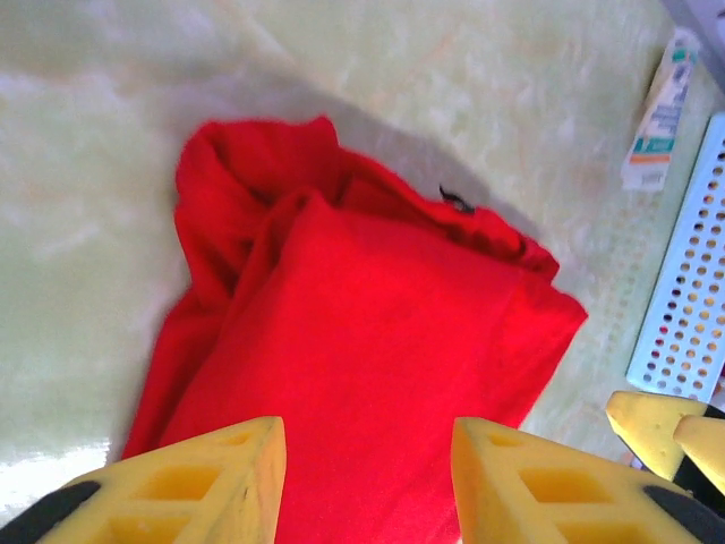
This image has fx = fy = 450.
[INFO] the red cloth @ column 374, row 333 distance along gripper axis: 7.8cm
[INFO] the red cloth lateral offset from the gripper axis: 0.2cm right
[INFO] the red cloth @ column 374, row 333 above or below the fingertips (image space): above
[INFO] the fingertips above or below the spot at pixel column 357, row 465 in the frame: above
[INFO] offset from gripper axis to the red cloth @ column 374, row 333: 0.2cm right; 3.9cm down
